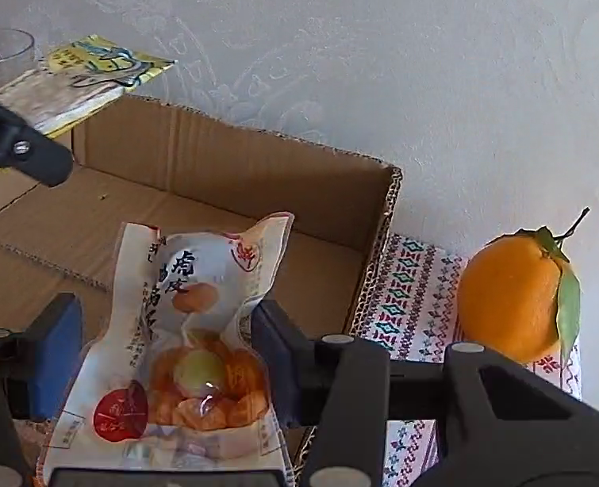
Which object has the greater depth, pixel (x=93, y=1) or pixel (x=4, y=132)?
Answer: pixel (x=93, y=1)
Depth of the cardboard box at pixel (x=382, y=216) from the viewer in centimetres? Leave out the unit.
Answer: 34.7
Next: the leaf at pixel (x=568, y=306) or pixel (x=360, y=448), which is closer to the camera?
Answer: pixel (x=360, y=448)
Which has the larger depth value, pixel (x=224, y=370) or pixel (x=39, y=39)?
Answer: pixel (x=39, y=39)
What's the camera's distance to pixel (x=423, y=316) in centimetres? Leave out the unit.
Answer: 39.9
